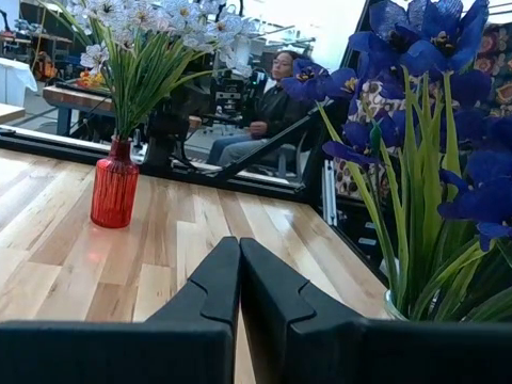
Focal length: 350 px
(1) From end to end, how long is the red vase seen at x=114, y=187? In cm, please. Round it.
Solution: Best guess, 13 cm.
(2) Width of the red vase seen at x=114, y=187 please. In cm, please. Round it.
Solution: The red vase seen at x=114, y=187: about 6 cm.
